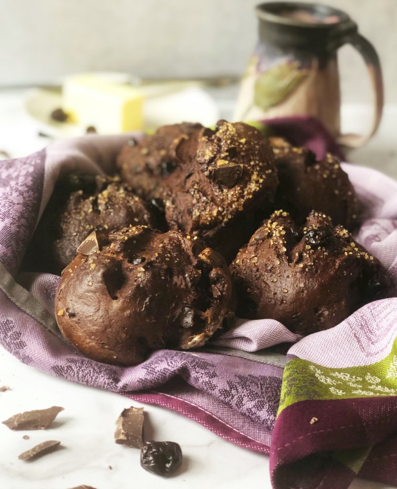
Looking at this picture, how long is the broken chocolate piece at pixel (130, 427), in cm? No need to be exact. Reply in plain English.
Answer:
close to 2 cm
Please tell me whether the chocolate bread roll at pixel (141, 294) or the block of butter is farther from the camera. Reply in plain English.
Answer:
The block of butter.
Order the jug handle and the broken chocolate piece at pixel (130, 427) by distance to the camera: which is closest? Reply in plain English.
Answer:
The broken chocolate piece is in front.
Judging by the image, how wide do you think the chocolate bread roll at pixel (141, 294) is, in cm? No need to be exact. Reply in plain English.
Answer:
Just about 9 cm.
